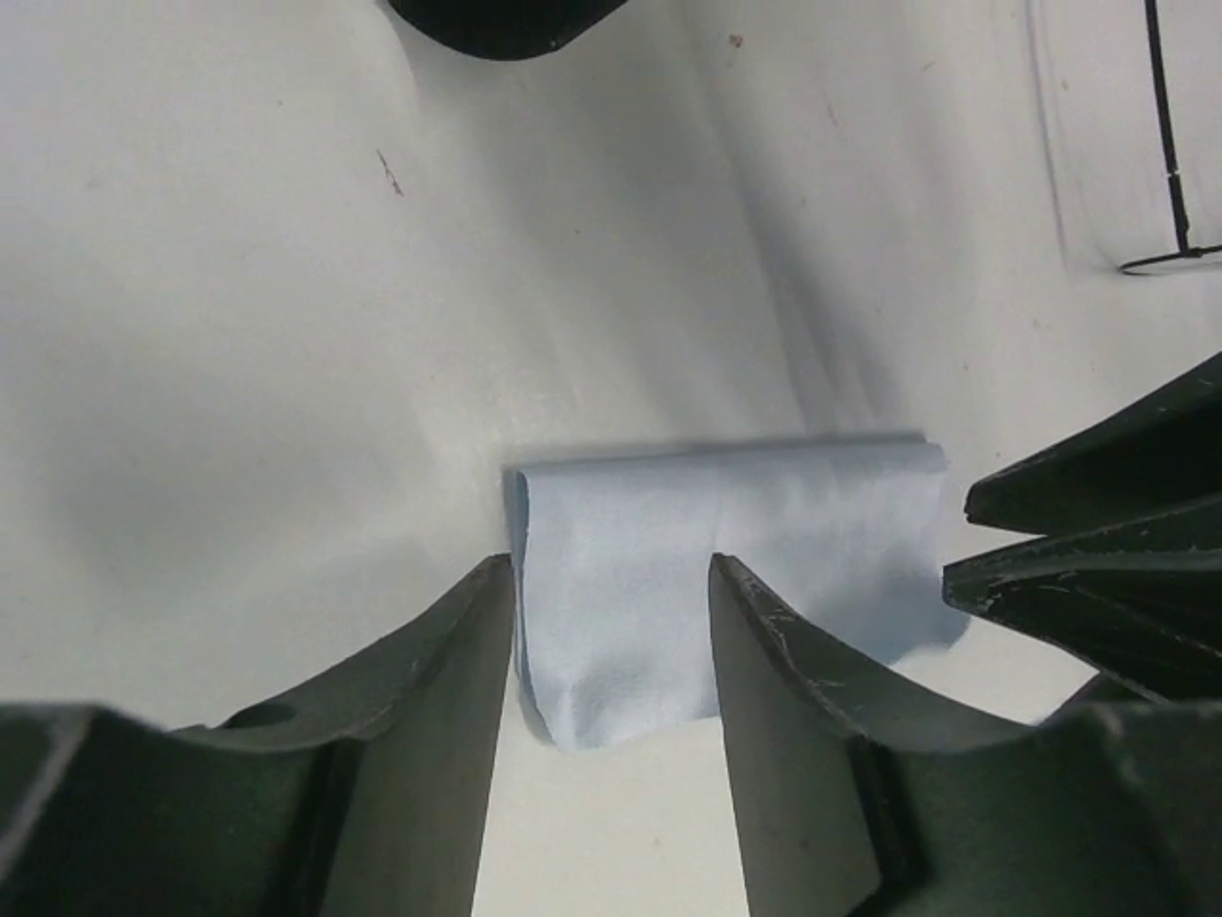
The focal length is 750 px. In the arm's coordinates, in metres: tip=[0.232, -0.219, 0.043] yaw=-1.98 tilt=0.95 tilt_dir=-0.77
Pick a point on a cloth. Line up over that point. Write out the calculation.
Cloth: at (617, 539)
Where the gripper would land: (547, 536)
Offset right in the picture ≈ 0.019 m
Offset up in the picture ≈ -0.003 m
Picture right, in the arm's axes = (cos(yaw), sin(yaw)) = (cos(-1.98), sin(-1.98)) = (-0.398, -0.917)
Picture up, in the arm's axes = (-sin(yaw), cos(yaw)) = (0.917, -0.398)
Move = offset right × picture right + offset up × picture up = 0.019 × (-0.398, -0.917) + (-0.003) × (0.917, -0.398) = (-0.010, -0.016) m
Goal = tip + move = (0.232, -0.219) + (-0.010, -0.016) = (0.222, -0.235) m
Distance to move = √((-0.010)² + (-0.016)²) = 0.019 m
Lined up before moving (within 0.02 m)? 0.019 < 0.02, so yes
